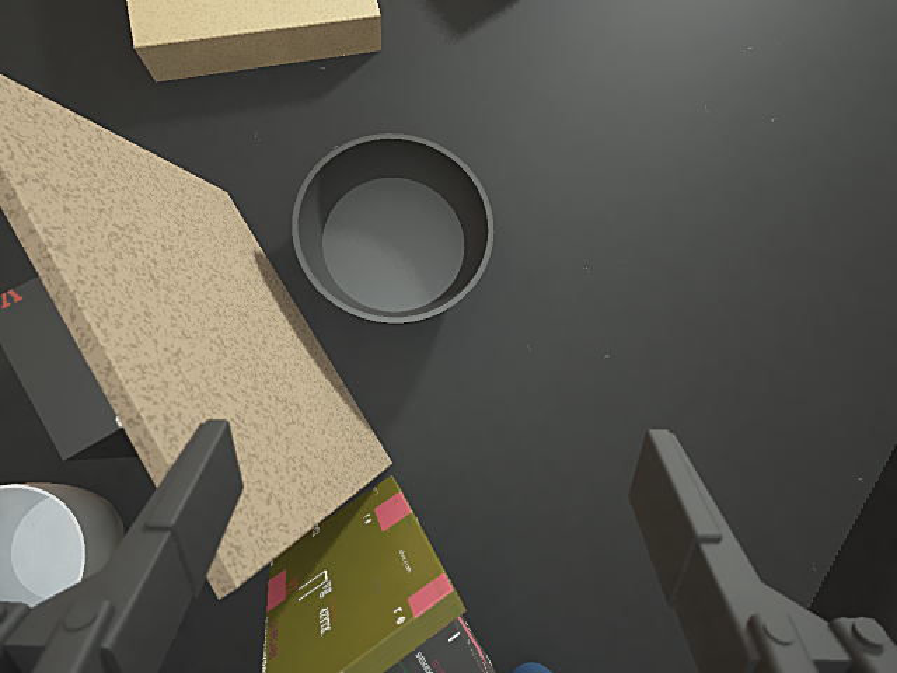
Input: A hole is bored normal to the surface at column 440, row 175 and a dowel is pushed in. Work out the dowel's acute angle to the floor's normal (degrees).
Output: 67
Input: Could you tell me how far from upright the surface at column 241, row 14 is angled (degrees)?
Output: 90
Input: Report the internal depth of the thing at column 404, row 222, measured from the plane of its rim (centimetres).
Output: 2.6
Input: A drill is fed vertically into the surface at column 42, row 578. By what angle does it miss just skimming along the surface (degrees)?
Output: 90
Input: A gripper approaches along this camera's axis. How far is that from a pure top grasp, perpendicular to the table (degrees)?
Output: 12
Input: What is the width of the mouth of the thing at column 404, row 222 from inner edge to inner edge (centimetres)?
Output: 9.8
